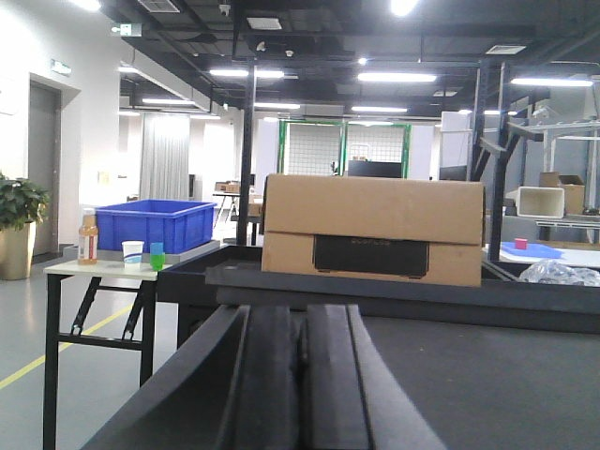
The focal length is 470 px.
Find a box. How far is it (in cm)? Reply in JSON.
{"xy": [357, 227], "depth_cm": 99.9}
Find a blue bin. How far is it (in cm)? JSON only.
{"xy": [180, 224], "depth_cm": 167.8}
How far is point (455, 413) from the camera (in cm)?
57.7
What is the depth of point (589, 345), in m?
0.844
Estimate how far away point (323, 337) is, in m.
0.094
